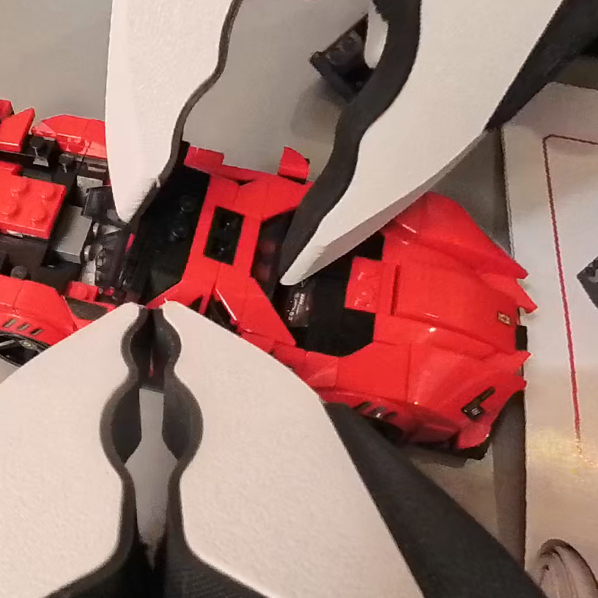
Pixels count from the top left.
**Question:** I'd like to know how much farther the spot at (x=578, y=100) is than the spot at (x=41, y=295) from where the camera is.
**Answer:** around 5 in

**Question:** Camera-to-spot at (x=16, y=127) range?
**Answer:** around 6 in

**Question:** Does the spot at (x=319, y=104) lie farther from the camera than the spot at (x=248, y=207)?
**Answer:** yes

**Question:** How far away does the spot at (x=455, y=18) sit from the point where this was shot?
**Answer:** around 5 in

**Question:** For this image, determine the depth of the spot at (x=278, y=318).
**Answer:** around 6 in

